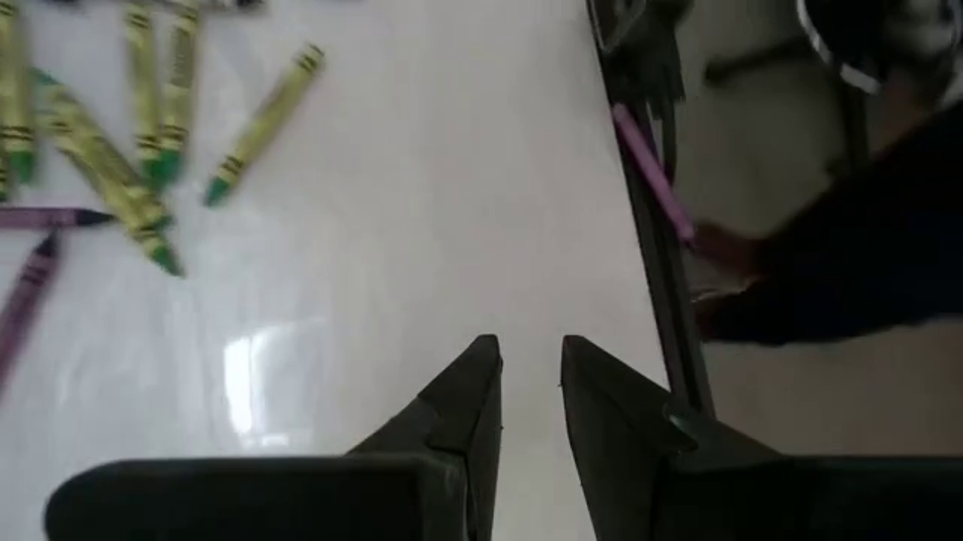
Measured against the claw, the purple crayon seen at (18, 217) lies left.
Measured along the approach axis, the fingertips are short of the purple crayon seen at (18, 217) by 9.2 cm.
